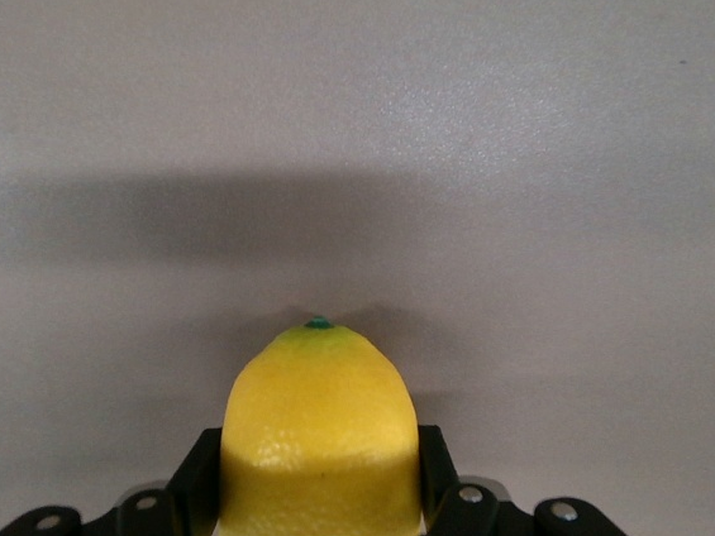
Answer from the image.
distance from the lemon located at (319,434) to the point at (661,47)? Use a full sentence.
The real-world distance between the lemon located at (319,434) and the point at (661,47) is approximately 0.160 m.
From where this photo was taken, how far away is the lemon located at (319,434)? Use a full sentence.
The lemon located at (319,434) has a depth from the camera of 0.124 m.
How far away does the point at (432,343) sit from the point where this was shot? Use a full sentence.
From the lens, the point at (432,343) is about 0.178 m away.
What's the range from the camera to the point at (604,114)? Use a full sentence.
The range from the camera to the point at (604,114) is 0.162 m.
